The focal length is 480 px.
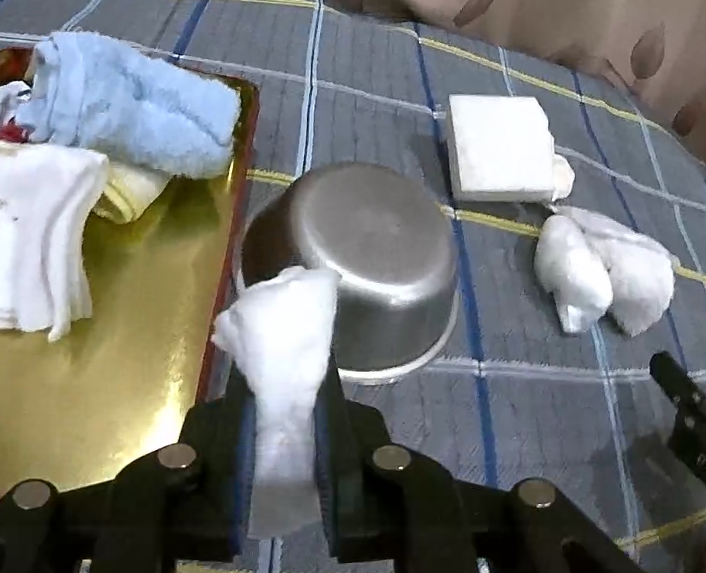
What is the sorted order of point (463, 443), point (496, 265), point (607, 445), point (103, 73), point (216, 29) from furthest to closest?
point (216, 29)
point (496, 265)
point (607, 445)
point (463, 443)
point (103, 73)

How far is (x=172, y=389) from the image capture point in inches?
7.57

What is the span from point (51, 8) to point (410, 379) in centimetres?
41.4

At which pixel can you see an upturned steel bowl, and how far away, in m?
(368,259), 0.211 m

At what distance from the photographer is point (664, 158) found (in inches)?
18.61

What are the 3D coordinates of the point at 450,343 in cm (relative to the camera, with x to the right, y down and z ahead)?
(5.3, 3.1, 25.1)

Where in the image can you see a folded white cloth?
(35, 236)

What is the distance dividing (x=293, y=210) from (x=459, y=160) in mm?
134

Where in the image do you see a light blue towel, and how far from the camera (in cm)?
(136, 104), 19.3 cm

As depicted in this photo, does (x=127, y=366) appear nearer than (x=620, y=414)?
Yes

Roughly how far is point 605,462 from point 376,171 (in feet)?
0.705

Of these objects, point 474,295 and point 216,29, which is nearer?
point 474,295

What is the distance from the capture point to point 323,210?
0.217 m

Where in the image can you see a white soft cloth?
[287,346]

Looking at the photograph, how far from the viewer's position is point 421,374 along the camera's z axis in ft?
0.771

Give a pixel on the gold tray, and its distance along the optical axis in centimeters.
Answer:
(20, 384), 16.5 centimeters

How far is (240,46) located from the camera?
1.096ft

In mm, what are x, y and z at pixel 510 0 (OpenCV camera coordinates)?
(177, -290, 412)

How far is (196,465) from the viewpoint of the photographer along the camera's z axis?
0.247ft

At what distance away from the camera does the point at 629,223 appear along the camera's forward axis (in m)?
0.381

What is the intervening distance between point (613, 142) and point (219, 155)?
1.428 feet

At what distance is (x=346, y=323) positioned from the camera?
0.210 meters
